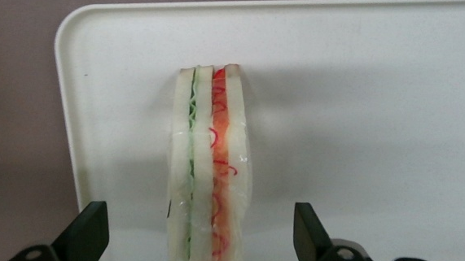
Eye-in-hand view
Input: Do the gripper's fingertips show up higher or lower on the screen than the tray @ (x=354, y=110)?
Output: lower
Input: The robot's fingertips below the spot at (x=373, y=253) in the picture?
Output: no
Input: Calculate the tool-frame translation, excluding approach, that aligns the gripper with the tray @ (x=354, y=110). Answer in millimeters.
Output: 119 mm to the right, 32 mm up
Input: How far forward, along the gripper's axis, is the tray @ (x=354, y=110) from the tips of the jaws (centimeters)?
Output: 10.6 cm
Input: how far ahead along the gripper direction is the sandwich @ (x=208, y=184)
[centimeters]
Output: 2.7 cm
